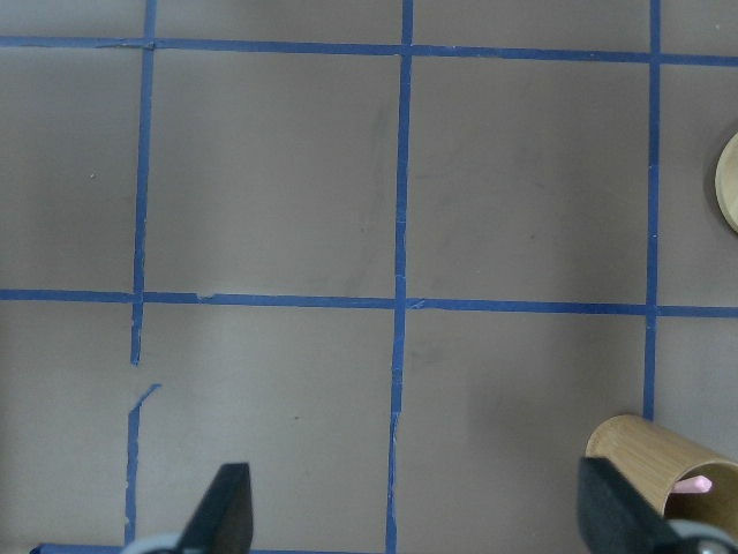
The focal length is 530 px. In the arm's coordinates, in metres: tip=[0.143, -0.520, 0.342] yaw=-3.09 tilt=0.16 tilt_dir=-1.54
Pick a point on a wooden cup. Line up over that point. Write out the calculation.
Wooden cup: at (654, 458)
Spot straight below the gripper: (385, 362)
Error right in the image ≈ 0.203 m
Error up in the image ≈ -0.069 m
Image right, in the arm's axes = (cos(yaw), sin(yaw)) = (cos(-3.09), sin(-3.09)) = (-0.999, -0.052)
Image up, in the arm's axes = (-sin(yaw), cos(yaw)) = (0.052, -0.999)
Move = error right × image right + error up × image up = 0.203 × (-0.999, -0.052) + (-0.069) × (0.052, -0.999) = (-0.206, 0.058) m
Target = tip + move = (0.143, -0.520) + (-0.206, 0.058) = (-0.063, -0.462) m
Distance to move = √((-0.206)² + 0.058²) = 0.214 m
Lined up already (within 0.02 m)? 0.214 ≥ 0.02, so no
